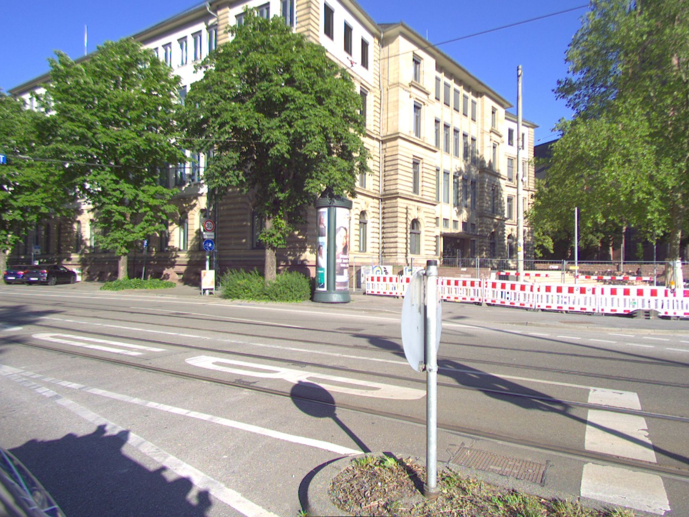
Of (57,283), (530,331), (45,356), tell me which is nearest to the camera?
(45,356)

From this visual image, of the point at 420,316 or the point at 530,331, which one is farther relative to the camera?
the point at 420,316

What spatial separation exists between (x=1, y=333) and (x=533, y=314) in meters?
15.4

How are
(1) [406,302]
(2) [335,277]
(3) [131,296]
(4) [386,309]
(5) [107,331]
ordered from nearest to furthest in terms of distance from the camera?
(5) [107,331] → (4) [386,309] → (2) [335,277] → (1) [406,302] → (3) [131,296]

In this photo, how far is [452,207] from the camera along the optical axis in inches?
1562

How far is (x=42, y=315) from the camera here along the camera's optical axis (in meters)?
13.5

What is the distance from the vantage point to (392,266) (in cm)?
2850

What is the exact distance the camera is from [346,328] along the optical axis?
10592 millimetres

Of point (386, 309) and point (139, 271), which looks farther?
point (139, 271)

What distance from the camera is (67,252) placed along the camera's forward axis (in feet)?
132

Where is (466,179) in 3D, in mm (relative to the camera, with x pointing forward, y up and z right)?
(42103, 7559, 12093)

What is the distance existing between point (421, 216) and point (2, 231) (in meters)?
32.9

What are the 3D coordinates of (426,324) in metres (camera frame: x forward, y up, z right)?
(12.21, -1.82, 2.35)

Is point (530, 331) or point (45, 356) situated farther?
point (530, 331)

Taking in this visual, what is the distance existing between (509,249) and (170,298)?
41842 mm

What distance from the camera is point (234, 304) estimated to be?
18.8 metres

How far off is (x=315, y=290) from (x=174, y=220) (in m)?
17.5

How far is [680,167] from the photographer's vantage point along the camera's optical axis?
89.4 ft

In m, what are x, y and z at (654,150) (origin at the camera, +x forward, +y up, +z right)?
(25.15, 6.28, 18.53)

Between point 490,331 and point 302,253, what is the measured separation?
645 inches

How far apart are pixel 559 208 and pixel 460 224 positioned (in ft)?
40.9

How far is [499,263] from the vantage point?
46.0m

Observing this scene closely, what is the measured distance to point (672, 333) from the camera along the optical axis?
1069 cm
